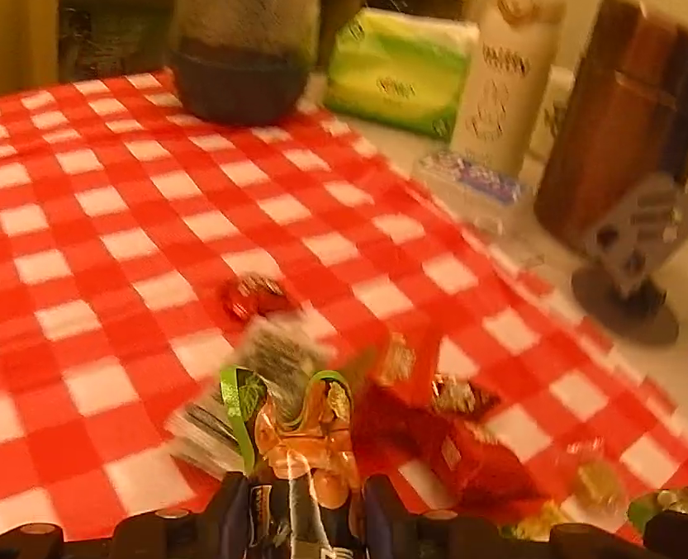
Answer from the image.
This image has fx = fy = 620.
- camera depth of the spot at pixel 396,55: 0.577 m.
- camera depth of the spot at pixel 110,8: 1.221 m.
- camera depth of the spot at pixel 320,205: 0.433 m.
- camera depth of the spot at pixel 457,529: 0.097 m.
- camera depth of the spot at pixel 539,327: 0.365 m.
